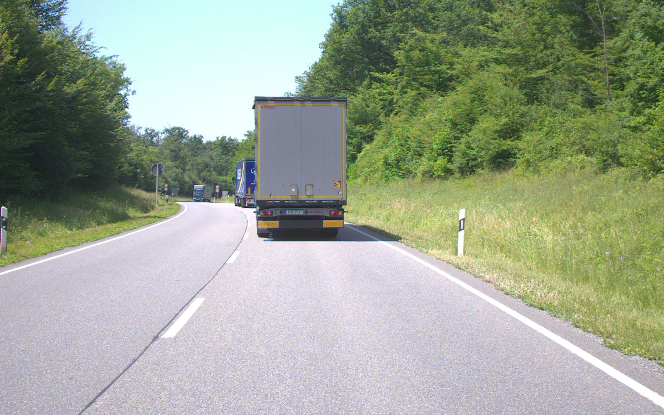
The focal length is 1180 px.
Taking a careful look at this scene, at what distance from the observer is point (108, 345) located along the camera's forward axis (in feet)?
37.0

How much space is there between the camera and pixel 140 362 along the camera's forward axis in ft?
33.6

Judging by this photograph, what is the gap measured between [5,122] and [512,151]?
86.0 feet

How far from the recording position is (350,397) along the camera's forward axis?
8.48m

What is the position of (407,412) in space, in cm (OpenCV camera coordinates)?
(52, 140, 796)

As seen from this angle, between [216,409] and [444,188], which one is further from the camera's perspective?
[444,188]

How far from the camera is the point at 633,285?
17.6 metres

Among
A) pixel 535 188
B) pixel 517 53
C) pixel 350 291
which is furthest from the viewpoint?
pixel 517 53

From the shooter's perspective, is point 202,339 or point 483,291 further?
point 483,291

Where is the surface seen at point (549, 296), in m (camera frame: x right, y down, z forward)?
(3.02, 1.27, 16.25)

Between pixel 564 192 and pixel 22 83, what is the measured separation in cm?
2287

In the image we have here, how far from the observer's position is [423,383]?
9299mm

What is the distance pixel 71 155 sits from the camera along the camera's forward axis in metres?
64.9

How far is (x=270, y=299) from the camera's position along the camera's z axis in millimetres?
15871

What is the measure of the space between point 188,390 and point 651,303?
933cm

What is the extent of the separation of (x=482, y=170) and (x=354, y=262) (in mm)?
41691

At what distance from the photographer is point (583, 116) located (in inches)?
2104

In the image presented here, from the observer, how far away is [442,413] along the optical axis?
7989mm

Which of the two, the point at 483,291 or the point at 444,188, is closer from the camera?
the point at 483,291

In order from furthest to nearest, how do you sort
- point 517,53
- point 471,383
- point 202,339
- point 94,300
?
1. point 517,53
2. point 94,300
3. point 202,339
4. point 471,383

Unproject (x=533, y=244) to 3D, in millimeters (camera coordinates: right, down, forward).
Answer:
(4581, 922, 26712)

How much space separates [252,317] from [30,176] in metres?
42.2

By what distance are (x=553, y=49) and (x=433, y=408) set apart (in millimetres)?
71574
